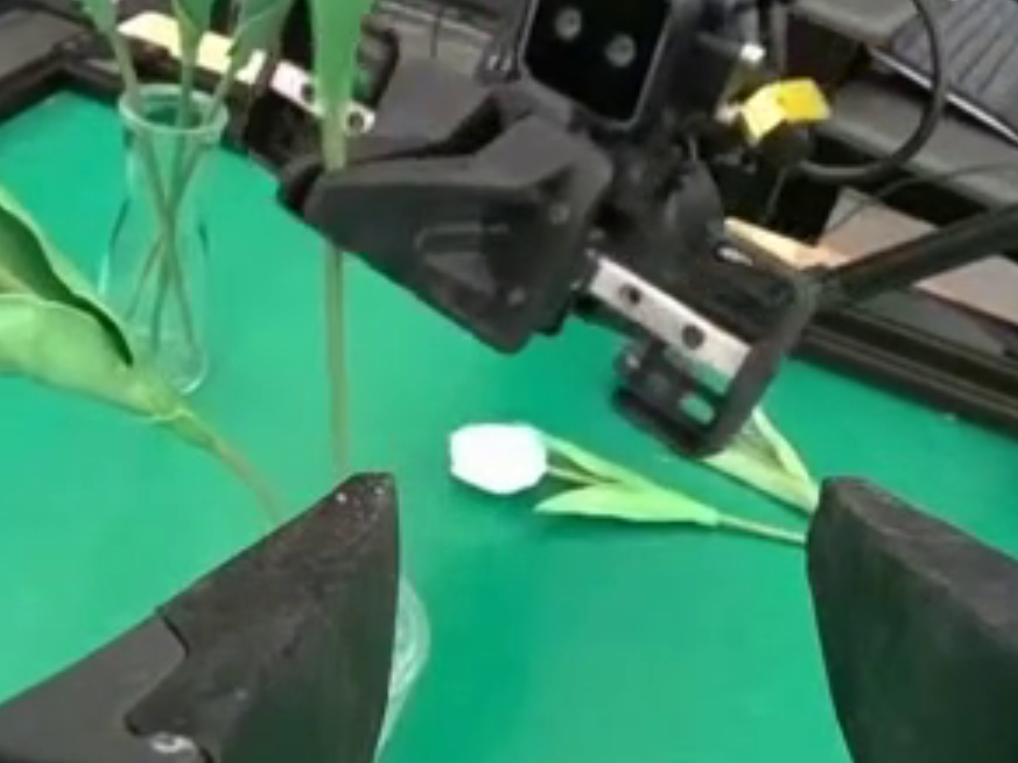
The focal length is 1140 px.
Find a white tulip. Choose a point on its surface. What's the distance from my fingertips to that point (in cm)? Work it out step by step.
Where the fingertips would meet: pixel (587, 546), depth: about 11.0 cm
White tulip: pixel (498, 453), depth: about 56.2 cm
Ahead = object depth - fingertip depth = 56.2 - 11.0 = 45.2 cm
Right of the fingertips: about -0.2 cm
Down from the fingertips: about 3.3 cm
Straight-line distance = sqrt(ahead^2 + right^2 + down^2) = sqrt(45.2^2 + (-0.2)^2 + 3.3^2) = 45.3 cm
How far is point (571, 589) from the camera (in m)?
0.515
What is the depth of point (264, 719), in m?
0.068
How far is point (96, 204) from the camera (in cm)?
66.8
